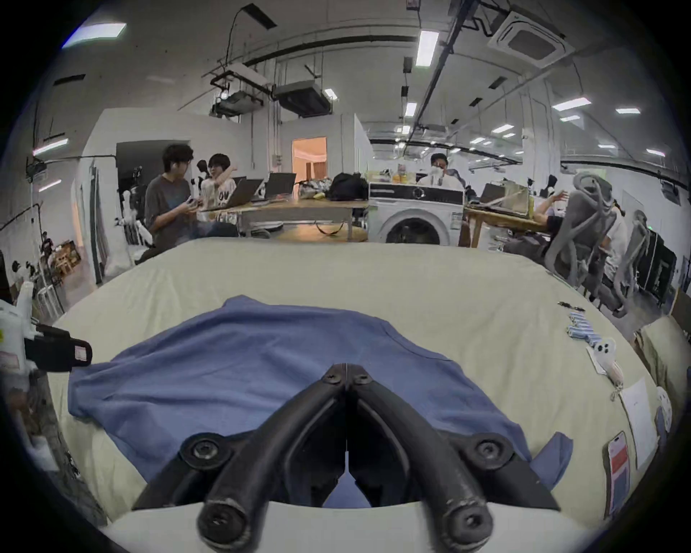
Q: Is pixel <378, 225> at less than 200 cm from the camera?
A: Yes
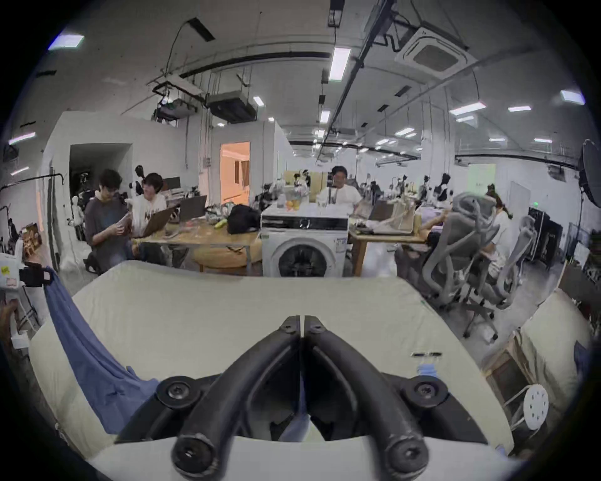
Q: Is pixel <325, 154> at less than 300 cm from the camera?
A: No
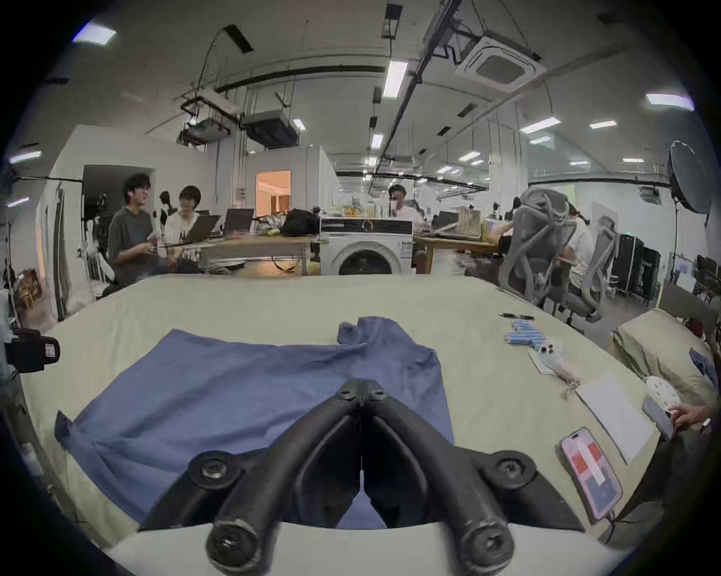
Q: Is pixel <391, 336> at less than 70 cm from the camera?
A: Yes
